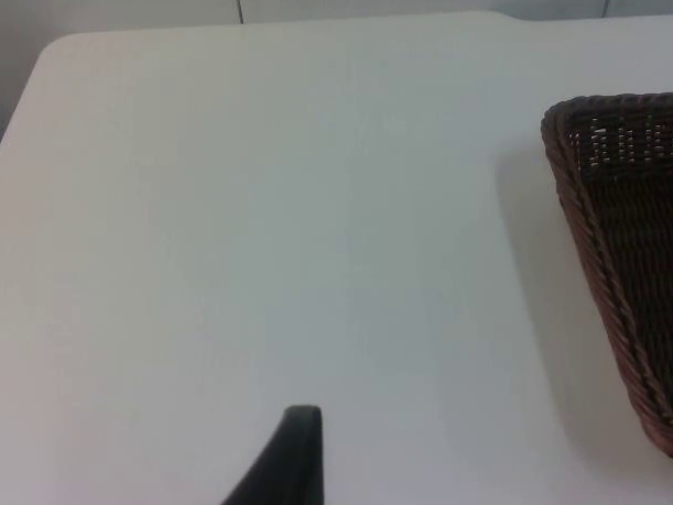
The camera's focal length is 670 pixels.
Find which of the surface at column 369, row 363 and the surface at column 535, row 7 lies farther from the camera. -> surface at column 535, row 7
What is the distance between the camera and the surface at column 91, row 106, in centimetres? -> 66.2
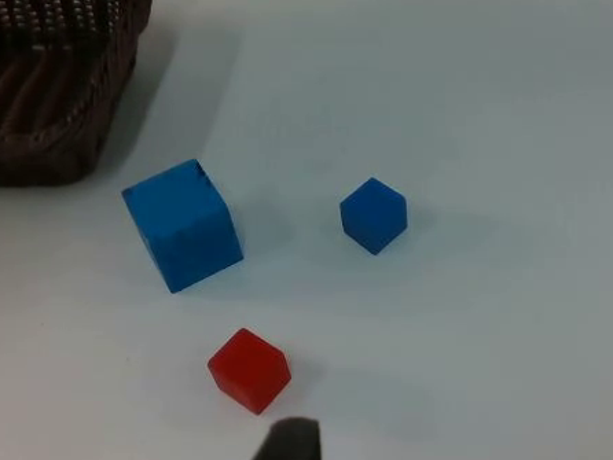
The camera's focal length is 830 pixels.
What is the distance between the camera and the surface at column 84, row 389, in centimetres? -> 47.3
